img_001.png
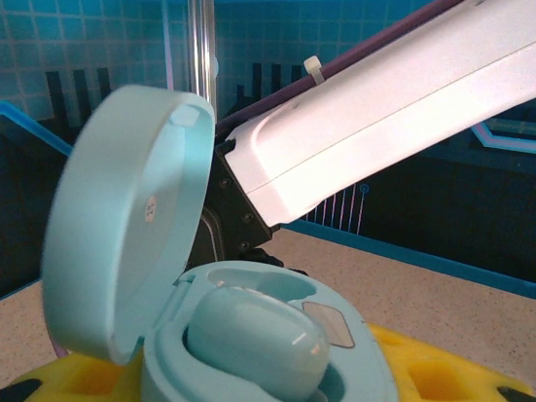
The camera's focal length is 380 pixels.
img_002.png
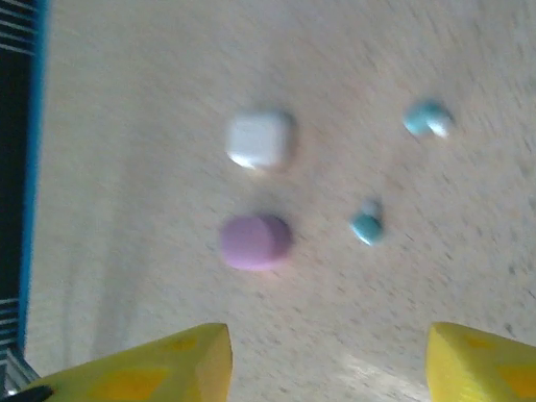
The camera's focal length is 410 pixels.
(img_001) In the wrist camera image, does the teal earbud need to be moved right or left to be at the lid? Left
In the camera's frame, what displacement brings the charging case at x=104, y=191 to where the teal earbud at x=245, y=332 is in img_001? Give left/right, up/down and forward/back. Right 0.6 in / down 0.8 in / forward 0.3 in
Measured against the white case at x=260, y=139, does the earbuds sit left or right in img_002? Right
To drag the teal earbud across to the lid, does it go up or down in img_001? Up
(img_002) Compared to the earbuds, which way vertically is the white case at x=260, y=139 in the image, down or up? Up
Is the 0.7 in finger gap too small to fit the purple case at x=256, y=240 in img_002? Yep
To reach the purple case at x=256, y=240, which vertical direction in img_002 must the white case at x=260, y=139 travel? Down
